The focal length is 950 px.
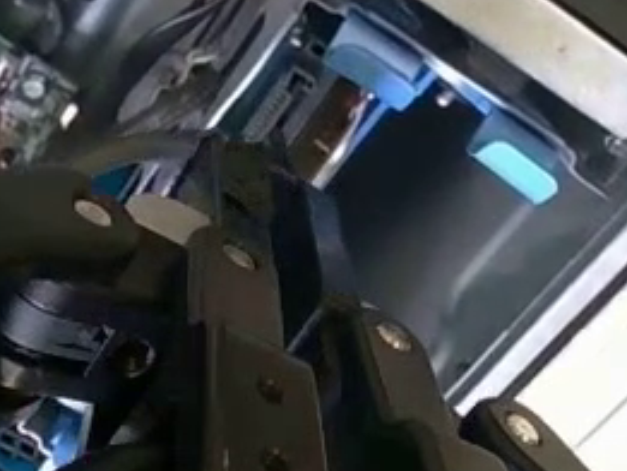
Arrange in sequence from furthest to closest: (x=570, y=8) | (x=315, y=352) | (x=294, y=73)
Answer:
(x=294, y=73)
(x=570, y=8)
(x=315, y=352)

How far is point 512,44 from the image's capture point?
152mm

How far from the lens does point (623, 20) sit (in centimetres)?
15.1

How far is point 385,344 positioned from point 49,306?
44 mm

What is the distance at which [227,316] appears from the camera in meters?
0.108

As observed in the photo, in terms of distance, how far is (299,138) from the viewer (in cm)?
17.8

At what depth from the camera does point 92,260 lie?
0.340 feet

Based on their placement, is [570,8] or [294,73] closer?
[570,8]

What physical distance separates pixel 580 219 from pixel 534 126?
0.025m

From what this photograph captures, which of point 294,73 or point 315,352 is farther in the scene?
point 294,73

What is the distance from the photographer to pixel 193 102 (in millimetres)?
189

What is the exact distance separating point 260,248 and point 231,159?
0.022 m

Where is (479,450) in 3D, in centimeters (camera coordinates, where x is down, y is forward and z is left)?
(2.3, 10.1, -1.7)

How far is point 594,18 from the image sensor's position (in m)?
0.151

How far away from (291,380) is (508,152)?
87 mm

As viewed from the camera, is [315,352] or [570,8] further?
[570,8]

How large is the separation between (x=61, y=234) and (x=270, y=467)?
0.036 metres

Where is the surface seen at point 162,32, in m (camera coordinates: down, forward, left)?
(-0.047, 0.218, 0.035)

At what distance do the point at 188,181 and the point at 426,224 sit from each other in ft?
0.327

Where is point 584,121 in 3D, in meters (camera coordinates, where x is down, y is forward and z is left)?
(-0.020, 0.173, -0.047)

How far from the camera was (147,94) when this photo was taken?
8.18 inches

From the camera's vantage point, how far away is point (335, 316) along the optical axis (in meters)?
0.132

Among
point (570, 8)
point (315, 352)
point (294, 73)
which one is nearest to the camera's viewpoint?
point (315, 352)
